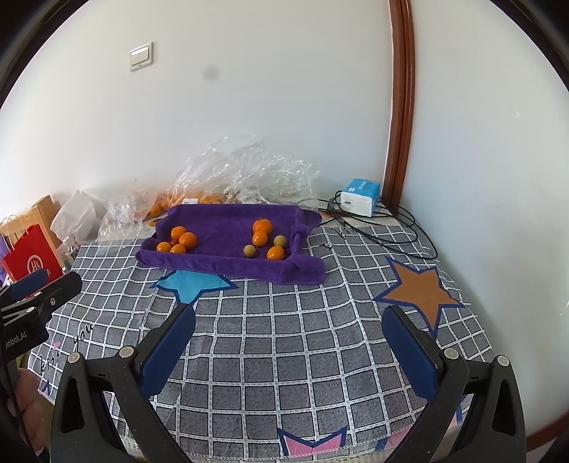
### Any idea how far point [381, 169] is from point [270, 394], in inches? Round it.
28 in

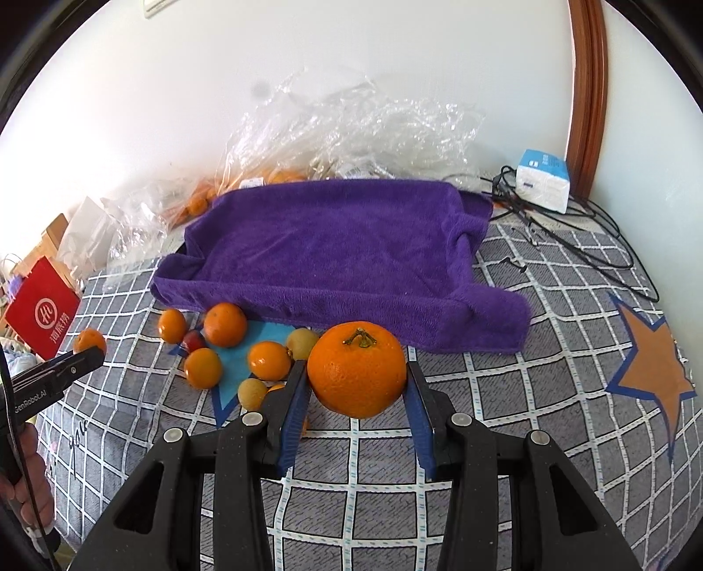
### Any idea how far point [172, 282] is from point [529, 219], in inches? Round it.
17 in

